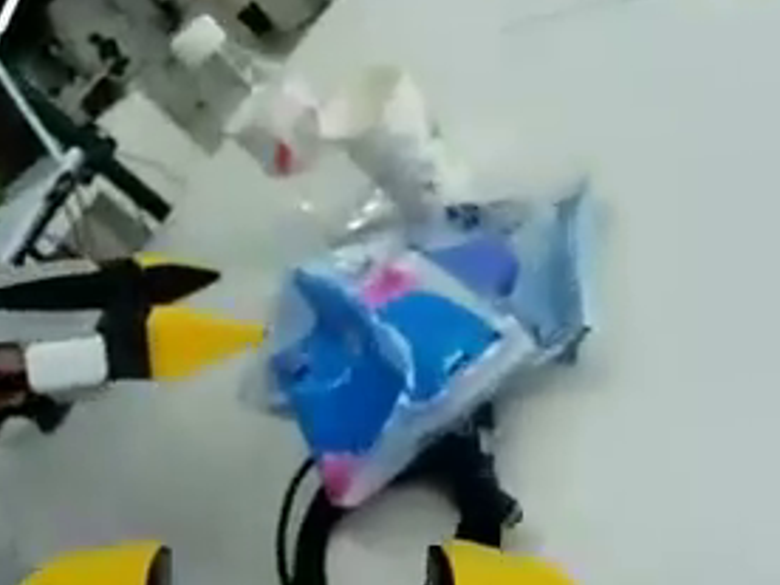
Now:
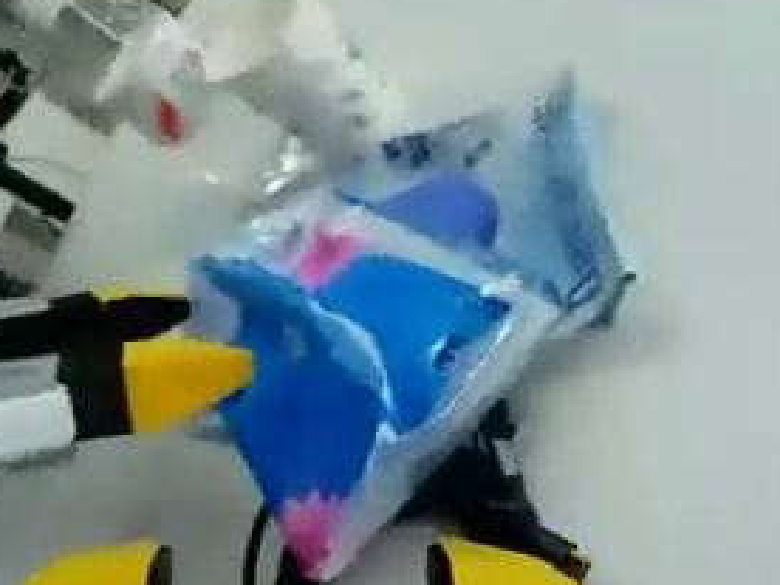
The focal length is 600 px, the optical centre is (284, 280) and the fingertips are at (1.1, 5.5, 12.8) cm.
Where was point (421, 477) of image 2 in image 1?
[423, 447]
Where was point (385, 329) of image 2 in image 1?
[420, 342]
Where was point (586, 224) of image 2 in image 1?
[568, 290]
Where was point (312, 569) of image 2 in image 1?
[338, 498]
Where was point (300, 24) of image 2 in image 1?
[398, 102]
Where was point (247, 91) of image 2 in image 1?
[350, 149]
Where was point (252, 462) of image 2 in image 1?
[306, 427]
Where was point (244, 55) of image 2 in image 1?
[352, 120]
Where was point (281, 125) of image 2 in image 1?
[370, 178]
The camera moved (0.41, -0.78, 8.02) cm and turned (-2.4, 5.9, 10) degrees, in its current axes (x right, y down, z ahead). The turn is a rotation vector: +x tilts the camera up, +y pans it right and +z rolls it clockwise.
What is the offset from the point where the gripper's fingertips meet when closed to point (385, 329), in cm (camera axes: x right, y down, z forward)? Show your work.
Same point in image 1: (420, 342)
Lens distortion: small
Without the rotation = (420, 342) rotated by (2.4, -5.9, -10) degrees = (363, 297)
Shift in y = 297 − 329 = -32 px
Pixels from centre = 297 − 280 = 17 px
Depth = (focal length × move down − pixels from centre × move ahead) ÷ shift = (600 × (-0.78) − 17 × 8.02) ÷ (-32) = (-468 − 136.34) ÷ (-32) = -604.34 ÷ (-32) = 18.9 cm
Right of the camera = (x − centre x) × depth ÷ focal length = (385 − 284) × 18.9 ÷ 600 = 3.2 cm
Down from the camera = (y − centre y) × depth ÷ focal length = (329 − 280) × 18.9 ÷ 600 = 1.5 cm
From the fingertips = (right, down, depth) − fingertips = (3.2, 1.5, 18.9) − (1.1, 5.5, 12.8) = (2.1, -4.0, 6.1) cm
Would the fingertips close on that exact spot? no
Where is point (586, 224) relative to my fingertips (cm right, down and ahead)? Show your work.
Same point in image 1: (568, 290)
Lens distortion: large, but it has little effect on this depth
Without the rotation = (568, 290) rotated by (2.4, -5.9, -10) degrees = (492, 223)
Shift in x = 492 − 586 = -94 px
Pixels from centre = 492 − 284 = 208 px
Depth = (focal length × move right − pixels from centre × move ahead) ÷ shift = (600 × 0.41 − 208 × 8.02) ÷ (-94) = (246 − 1668.16) ÷ (-94) = -1422.16 ÷ (-94) = 15.1 cm
Right of the camera ≈ 8.4 cm
Down from the camera ≈ -1.5 cm
From the fingertips = (right, down, depth) − fingertips = (8.4, -1.5, 15.1) − (1.1, 5.5, 12.8) = (7.3, -7.0, 2.3) cm
Would the fingertips close on that exact spot? no
